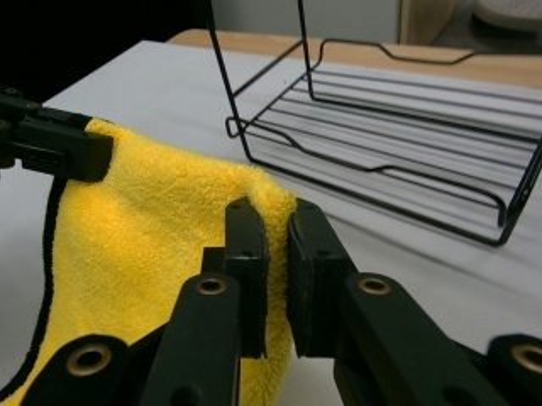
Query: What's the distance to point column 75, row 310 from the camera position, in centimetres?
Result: about 16.6cm
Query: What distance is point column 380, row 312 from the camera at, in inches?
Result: about 2.5in
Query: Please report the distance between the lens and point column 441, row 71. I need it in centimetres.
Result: about 40.5cm
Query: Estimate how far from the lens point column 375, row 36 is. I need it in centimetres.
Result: about 144.0cm
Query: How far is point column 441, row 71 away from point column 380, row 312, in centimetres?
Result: about 40.9cm
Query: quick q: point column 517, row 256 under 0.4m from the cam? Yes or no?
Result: yes
